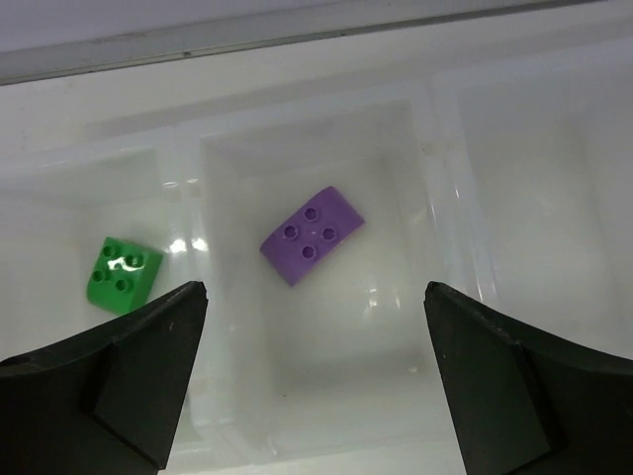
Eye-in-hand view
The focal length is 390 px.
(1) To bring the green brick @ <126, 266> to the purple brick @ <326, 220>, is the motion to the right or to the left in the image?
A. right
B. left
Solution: A. right
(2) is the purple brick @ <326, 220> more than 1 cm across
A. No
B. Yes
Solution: B. Yes
